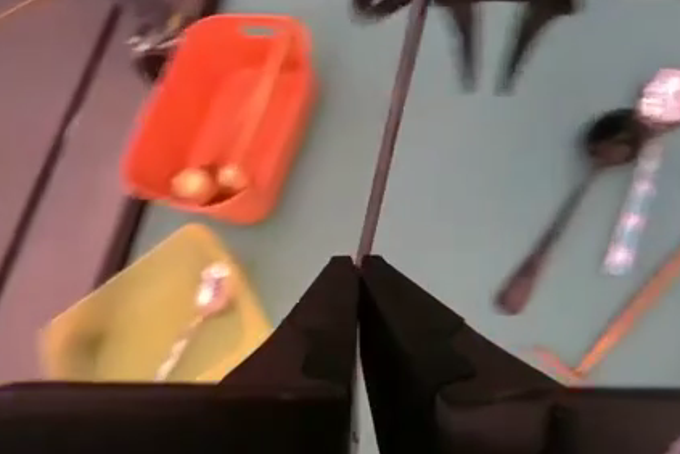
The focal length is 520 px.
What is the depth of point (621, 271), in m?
0.379
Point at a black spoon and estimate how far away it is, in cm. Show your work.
Position in the image: (614, 132)
Opposite edges: (495, 298), (634, 111)
Span in the image = sqrt((634 - 495)**2 + (298 - 111)**2) = 233 px
True span ~ 19.0 cm
Distance from the camera = focal length * true span / span in the image = 520 * 19.0 / 233 = 42.4 cm
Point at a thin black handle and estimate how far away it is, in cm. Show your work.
Position in the image: (515, 293)
Opposite edges: (504, 311), (593, 169)
Span in the image = sqrt((593 - 504)**2 + (311 - 169)**2) = 168 px
True span ~ 13.6 cm
Distance from the camera = focal length * true span / span in the image = 520 * 13.6 / 168 = 42.1 cm
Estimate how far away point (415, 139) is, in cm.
48.5
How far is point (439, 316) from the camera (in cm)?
7.6
